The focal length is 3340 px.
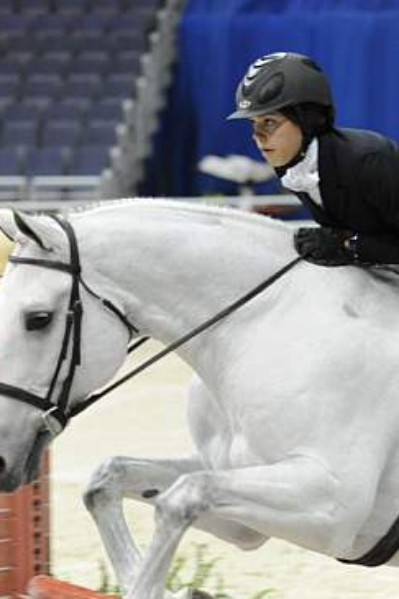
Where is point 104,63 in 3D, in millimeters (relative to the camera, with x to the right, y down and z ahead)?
(-864, -2145, 30369)

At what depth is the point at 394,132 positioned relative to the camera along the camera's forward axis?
95.8 ft

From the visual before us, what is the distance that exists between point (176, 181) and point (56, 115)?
77.3 inches

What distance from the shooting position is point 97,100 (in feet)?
97.9

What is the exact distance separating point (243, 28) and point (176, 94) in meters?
1.30

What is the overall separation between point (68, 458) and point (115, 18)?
617 inches

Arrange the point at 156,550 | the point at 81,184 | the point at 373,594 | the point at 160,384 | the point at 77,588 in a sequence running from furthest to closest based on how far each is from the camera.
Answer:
the point at 81,184, the point at 160,384, the point at 373,594, the point at 77,588, the point at 156,550

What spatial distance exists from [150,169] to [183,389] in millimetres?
10658

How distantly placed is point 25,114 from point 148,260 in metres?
23.6

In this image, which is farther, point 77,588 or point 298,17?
point 298,17

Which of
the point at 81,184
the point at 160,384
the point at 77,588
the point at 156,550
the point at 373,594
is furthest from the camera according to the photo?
the point at 81,184

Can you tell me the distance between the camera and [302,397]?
5704 mm

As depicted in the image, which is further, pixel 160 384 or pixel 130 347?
pixel 160 384

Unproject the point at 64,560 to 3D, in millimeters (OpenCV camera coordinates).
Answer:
(-463, 898, 11486)

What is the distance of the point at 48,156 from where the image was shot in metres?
28.8

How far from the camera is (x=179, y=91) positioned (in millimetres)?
30735

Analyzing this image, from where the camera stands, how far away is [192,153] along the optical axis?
30804mm

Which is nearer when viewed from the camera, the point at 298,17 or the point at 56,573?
the point at 56,573

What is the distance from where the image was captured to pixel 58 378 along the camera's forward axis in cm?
578

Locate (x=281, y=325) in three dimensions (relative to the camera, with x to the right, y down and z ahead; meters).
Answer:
(0.15, 0.05, 5.91)

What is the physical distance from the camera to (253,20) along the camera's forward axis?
2975 centimetres

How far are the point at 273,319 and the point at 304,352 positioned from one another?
0.16m

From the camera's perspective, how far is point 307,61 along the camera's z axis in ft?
19.1
